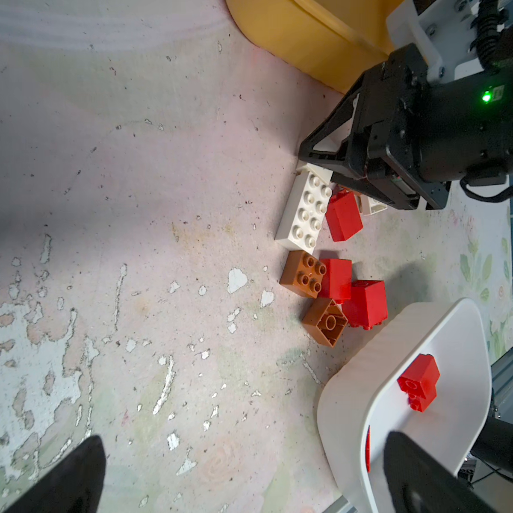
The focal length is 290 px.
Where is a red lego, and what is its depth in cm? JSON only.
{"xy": [364, 308], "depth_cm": 28.8}
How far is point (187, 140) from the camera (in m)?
0.216
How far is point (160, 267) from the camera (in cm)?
20.9
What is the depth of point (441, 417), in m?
0.373
